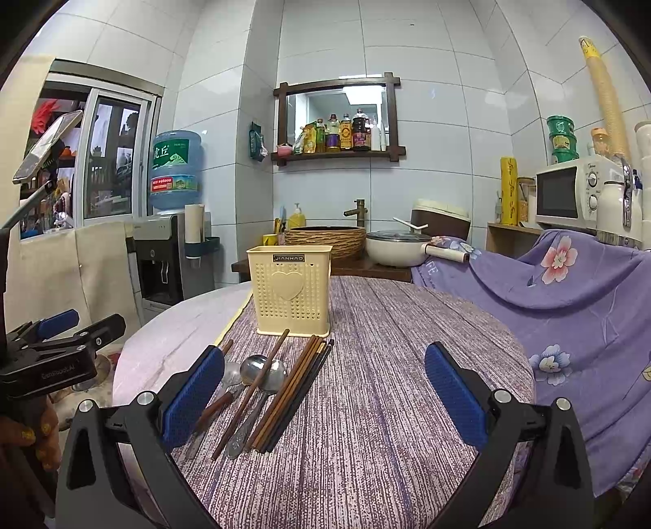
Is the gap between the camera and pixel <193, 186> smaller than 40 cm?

No.

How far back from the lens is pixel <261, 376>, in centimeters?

Around 29.0 cm.

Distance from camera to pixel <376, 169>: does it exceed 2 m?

No.

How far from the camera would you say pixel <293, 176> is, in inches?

Estimated at 55.6 in.

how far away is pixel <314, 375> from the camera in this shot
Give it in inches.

That's 12.7 in.

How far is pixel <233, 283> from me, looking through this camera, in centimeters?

About 120.6 cm.

